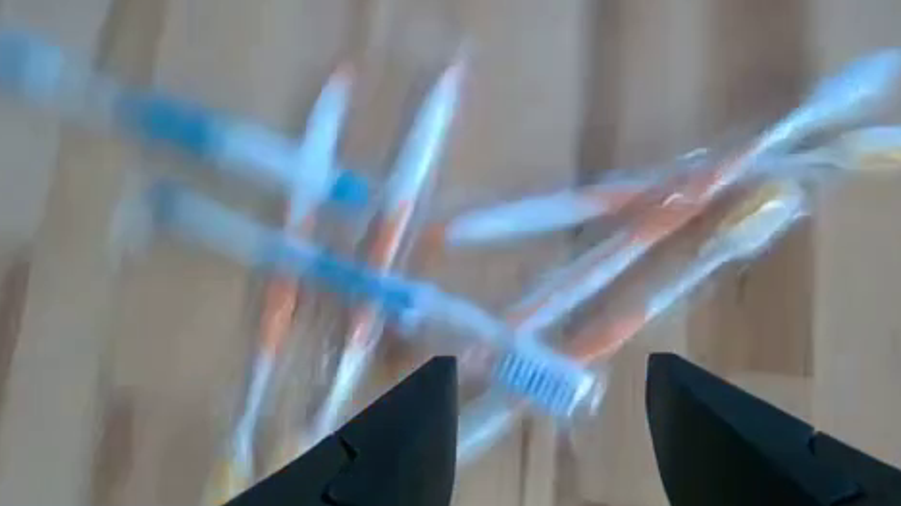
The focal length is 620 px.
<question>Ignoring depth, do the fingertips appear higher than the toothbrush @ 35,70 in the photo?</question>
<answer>No.</answer>
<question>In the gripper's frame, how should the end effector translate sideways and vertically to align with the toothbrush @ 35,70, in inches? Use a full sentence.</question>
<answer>The sideways and vertical offset from the gripper's axis to the toothbrush @ 35,70 is 8.5 in to the left and 1.7 in up.</answer>
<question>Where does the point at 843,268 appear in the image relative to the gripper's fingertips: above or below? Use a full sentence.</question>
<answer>In the image, the point at 843,268 is above the gripper's fingertips.</answer>
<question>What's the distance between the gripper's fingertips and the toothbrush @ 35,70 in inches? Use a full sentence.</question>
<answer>From the end effector fingertips to the toothbrush @ 35,70 it is 11.3 in.</answer>
